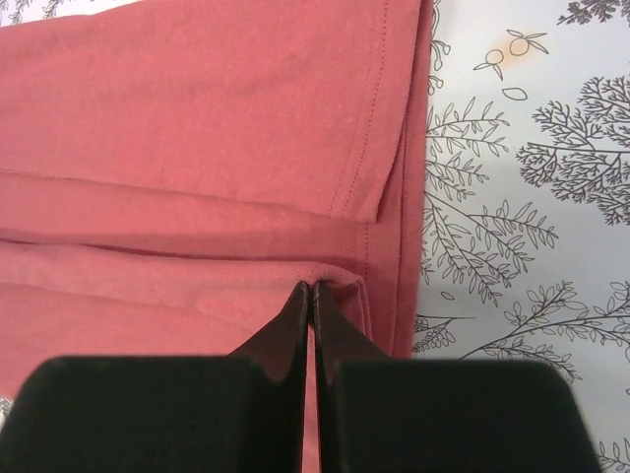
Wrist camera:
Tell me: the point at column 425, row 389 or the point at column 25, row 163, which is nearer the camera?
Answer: The point at column 425, row 389
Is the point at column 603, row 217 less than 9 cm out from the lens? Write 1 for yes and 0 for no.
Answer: 0
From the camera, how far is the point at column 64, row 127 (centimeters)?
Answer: 23.8 cm
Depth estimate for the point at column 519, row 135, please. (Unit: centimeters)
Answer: 14.9 cm
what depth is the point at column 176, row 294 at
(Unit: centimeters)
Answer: 20.7 cm
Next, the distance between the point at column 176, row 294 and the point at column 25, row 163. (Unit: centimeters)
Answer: 14.9 cm
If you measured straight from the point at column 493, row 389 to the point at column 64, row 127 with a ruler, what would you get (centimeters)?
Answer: 28.0 cm
